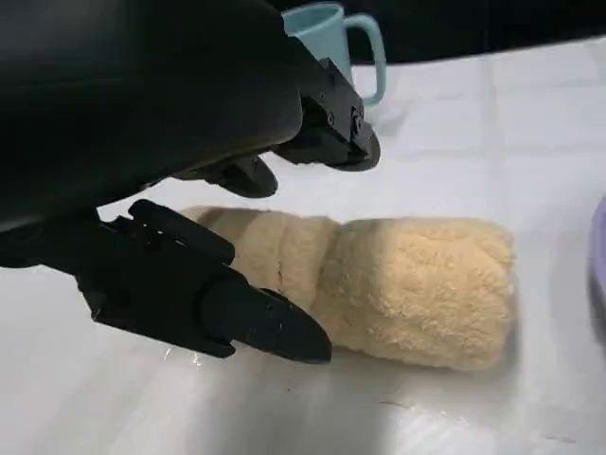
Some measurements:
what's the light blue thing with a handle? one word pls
Mug
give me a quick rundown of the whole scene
A black robotic gripper reaches in from the left over a rolled beige towel on a white surface. A light blue mug is behind it near the top, and part of something purple is cut off at the right edge. The background at the top is dark.
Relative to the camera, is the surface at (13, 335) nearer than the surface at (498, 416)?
No
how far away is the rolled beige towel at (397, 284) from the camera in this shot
Roughly 14.0 centimetres.
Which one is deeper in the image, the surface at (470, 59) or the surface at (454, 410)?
It would be the surface at (470, 59).
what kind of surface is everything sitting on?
It's all on a white, slightly shiny surface.
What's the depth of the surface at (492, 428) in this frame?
Approximately 14.0 centimetres.
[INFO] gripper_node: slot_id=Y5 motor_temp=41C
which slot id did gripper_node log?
Slot Y5
